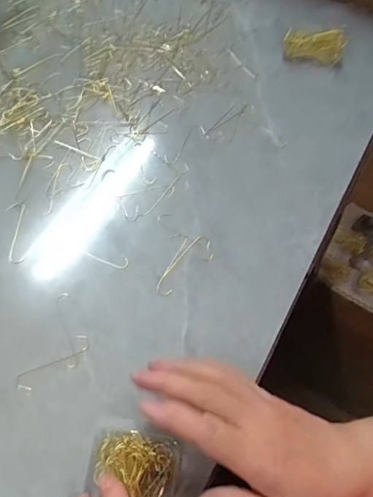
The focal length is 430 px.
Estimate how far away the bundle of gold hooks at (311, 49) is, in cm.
53.2
